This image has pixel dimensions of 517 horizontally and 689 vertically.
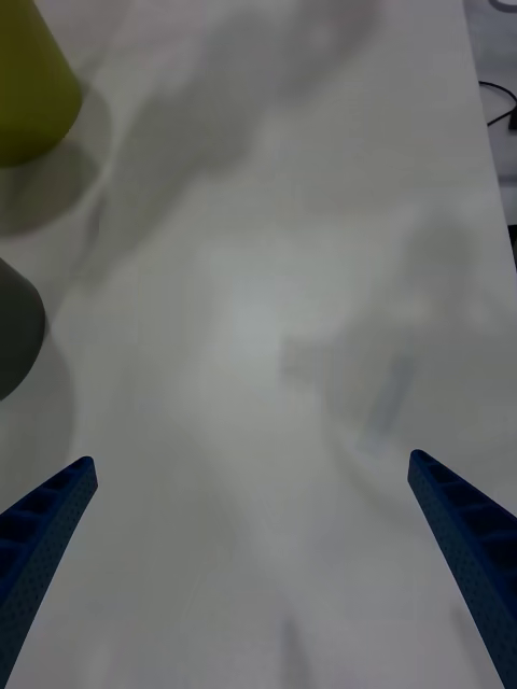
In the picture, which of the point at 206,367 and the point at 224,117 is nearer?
the point at 206,367

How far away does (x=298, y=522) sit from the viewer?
0.316 meters

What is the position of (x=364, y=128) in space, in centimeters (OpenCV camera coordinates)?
(10.5, -21.4, 41.2)

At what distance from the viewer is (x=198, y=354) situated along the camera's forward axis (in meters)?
0.377

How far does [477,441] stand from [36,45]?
543 millimetres

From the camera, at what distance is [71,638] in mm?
323

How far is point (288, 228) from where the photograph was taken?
397mm

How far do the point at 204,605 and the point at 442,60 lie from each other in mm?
537

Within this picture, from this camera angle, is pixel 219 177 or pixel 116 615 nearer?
pixel 116 615

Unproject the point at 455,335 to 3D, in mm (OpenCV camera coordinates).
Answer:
(158, -9, 337)

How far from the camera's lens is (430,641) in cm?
27.5

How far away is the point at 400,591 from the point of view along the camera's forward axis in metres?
0.287

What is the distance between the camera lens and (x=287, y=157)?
0.421 meters

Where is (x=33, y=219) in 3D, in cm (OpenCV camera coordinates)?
(-25.3, -14.5, 47.7)

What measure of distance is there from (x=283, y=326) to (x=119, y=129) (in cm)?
31.7

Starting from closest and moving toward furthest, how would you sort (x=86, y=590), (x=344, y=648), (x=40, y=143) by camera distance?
(x=344, y=648) → (x=86, y=590) → (x=40, y=143)

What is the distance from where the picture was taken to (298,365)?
0.354 m

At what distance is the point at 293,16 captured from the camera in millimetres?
470

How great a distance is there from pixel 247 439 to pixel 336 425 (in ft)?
0.239

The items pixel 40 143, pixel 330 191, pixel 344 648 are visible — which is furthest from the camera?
pixel 40 143

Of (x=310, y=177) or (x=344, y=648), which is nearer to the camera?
(x=344, y=648)

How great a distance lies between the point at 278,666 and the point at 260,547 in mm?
76

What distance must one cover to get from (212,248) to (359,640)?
337mm
